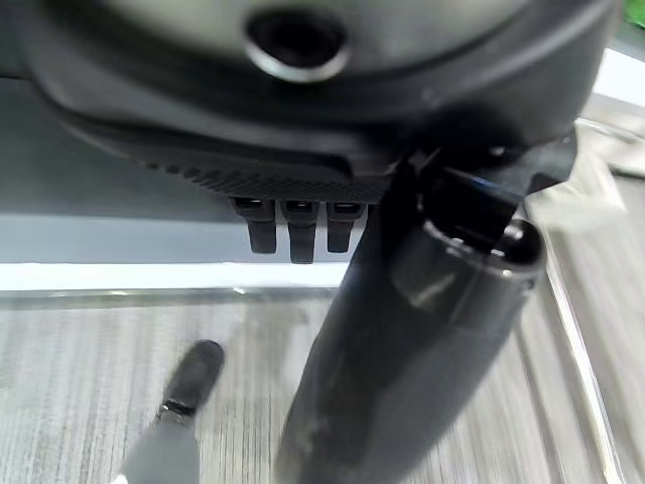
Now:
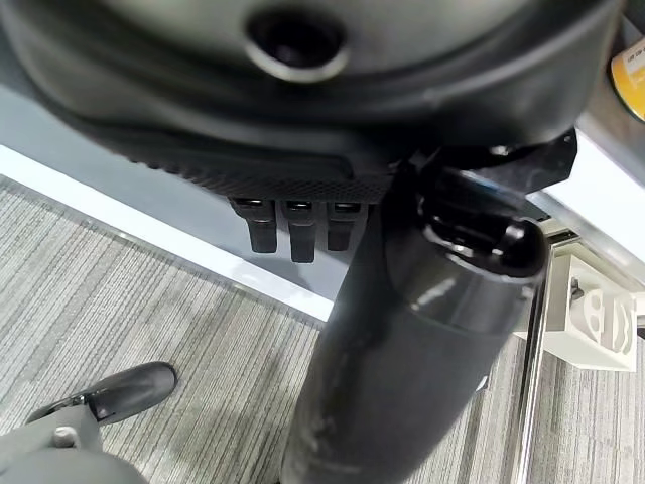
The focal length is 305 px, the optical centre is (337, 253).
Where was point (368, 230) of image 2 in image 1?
on the gripper
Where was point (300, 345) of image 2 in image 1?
hidden
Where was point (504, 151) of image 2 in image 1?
on the gripper
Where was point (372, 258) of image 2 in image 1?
on the gripper
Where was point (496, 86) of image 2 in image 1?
on the gripper
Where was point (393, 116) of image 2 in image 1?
on the gripper
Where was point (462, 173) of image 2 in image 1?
on the gripper
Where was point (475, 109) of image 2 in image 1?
on the gripper
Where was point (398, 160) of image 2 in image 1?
on the gripper
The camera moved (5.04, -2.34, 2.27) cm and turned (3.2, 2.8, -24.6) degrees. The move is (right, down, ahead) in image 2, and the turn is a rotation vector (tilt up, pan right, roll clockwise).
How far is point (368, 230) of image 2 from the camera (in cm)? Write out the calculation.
In image 1: it moves with the camera, so can't triangulate
Depth by eye ≈ 7.2 cm
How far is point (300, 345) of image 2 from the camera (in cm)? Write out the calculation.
In image 1: hidden, so can't triangulate
Depth by eye ≈ 62.4 cm
